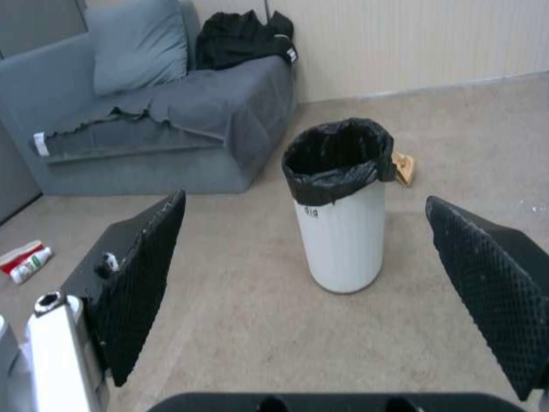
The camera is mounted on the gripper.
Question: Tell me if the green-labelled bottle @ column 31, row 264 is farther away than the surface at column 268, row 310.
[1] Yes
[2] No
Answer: 1

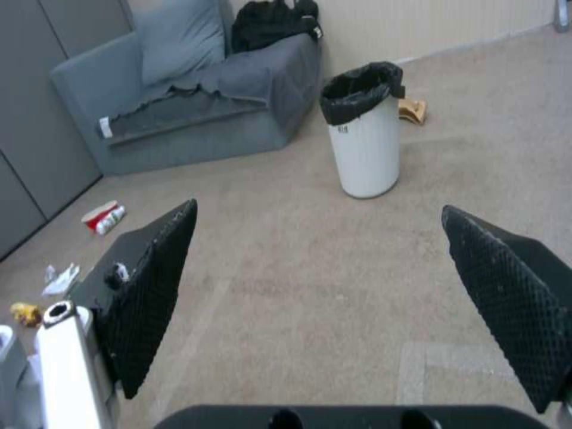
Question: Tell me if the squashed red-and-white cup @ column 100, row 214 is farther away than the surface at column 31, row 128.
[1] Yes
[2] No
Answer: 2

